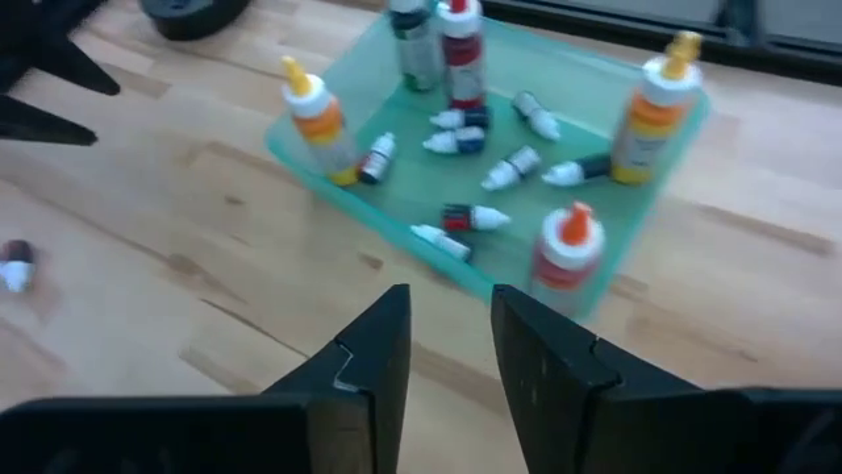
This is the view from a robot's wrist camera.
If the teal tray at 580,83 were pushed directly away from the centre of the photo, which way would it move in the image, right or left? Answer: right
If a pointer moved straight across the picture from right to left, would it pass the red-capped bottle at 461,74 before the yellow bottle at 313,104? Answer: yes
